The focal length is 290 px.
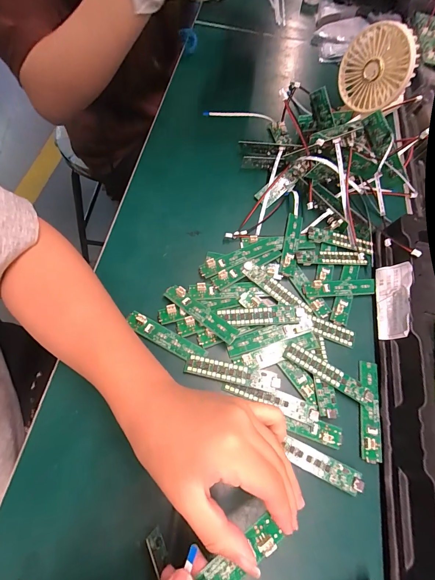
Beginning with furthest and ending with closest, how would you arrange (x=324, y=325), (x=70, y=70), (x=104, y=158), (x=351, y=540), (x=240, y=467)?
(x=104, y=158) → (x=70, y=70) → (x=324, y=325) → (x=351, y=540) → (x=240, y=467)

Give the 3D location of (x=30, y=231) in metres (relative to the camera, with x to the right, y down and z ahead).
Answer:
(-0.154, -0.048, 0.241)

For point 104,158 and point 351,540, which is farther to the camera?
point 104,158

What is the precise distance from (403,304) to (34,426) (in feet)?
1.11

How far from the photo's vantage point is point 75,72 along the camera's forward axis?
0.33 m

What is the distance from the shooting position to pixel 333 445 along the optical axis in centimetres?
24.7

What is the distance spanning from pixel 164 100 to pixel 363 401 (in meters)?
0.44

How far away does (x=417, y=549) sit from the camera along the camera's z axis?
20.7cm

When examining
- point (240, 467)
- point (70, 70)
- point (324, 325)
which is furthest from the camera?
point (70, 70)

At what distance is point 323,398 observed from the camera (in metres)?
0.26

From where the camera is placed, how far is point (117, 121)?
0.56 meters

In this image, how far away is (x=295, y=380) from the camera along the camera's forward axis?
0.27 m

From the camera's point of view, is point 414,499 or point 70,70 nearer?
point 414,499

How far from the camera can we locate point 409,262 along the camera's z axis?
28.7cm

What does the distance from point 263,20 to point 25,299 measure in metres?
0.59

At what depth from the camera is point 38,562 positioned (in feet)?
0.68

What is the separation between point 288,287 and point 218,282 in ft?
0.24

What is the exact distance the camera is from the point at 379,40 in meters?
0.33

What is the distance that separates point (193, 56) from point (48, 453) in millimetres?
545

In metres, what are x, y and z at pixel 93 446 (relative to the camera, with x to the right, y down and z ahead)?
(-0.102, 0.129, 0.241)

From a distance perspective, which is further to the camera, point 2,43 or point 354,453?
point 2,43

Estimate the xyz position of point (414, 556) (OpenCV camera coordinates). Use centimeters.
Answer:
(13.9, 18.7, 20.6)

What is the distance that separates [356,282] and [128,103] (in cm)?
51.8
